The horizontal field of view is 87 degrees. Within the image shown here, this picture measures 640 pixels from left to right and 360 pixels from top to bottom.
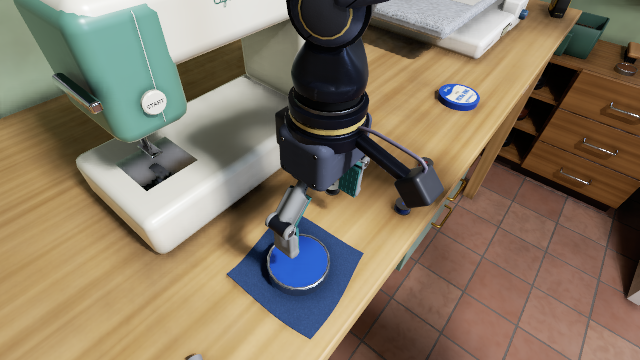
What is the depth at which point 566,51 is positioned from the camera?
1.380 meters

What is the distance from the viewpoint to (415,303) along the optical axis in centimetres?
125.3

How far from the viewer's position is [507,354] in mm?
1140

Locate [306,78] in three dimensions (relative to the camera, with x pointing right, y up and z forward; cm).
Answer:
(-0.9, 7.0, 23.2)

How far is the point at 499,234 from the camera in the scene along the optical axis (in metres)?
1.484

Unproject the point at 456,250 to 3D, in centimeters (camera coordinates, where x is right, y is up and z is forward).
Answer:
(57.4, -29.7, 142.0)

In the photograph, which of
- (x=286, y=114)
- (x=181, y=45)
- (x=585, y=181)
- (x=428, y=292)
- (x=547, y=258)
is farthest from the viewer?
(x=585, y=181)

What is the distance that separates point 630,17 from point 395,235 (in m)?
1.723

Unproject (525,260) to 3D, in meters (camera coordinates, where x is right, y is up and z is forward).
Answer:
(0.851, -0.333, 1.398)

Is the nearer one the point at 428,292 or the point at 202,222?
the point at 202,222

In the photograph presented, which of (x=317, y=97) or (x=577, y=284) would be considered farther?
(x=577, y=284)

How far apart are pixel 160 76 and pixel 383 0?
22.5 centimetres

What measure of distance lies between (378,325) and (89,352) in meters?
1.028

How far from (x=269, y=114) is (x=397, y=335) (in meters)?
0.989

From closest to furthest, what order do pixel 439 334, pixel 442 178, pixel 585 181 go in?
pixel 442 178
pixel 439 334
pixel 585 181

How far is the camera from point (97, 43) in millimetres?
259

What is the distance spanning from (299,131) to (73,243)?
33.9cm

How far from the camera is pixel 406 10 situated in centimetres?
72.5

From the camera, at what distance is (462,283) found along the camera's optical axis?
1.316 m

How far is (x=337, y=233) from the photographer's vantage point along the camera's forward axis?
1.416 feet

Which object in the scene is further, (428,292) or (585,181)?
(585,181)

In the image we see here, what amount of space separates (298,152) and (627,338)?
5.085ft

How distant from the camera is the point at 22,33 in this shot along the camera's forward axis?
545mm
